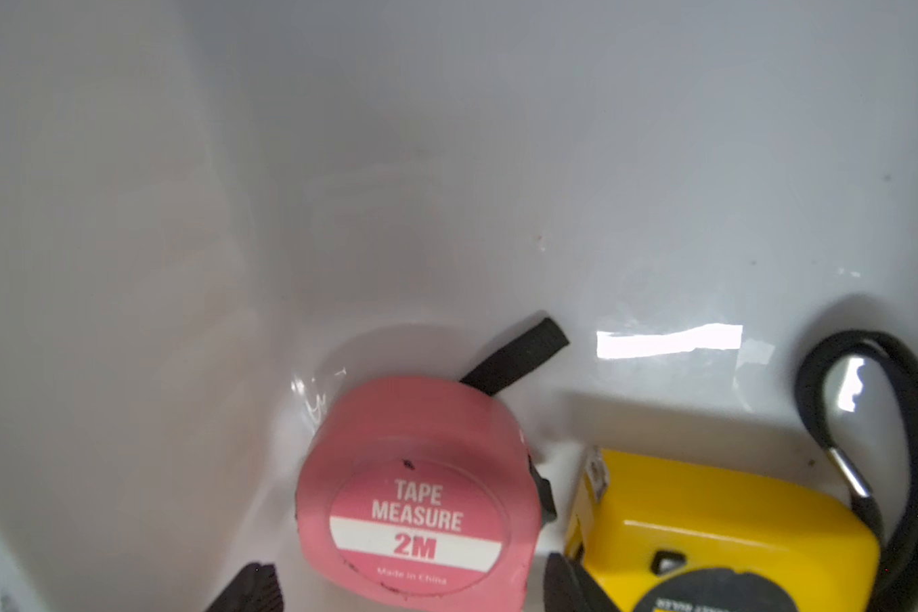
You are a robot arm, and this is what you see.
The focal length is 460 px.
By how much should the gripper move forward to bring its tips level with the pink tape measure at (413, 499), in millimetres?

13 millimetres

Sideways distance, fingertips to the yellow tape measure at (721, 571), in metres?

right by 0.062 metres

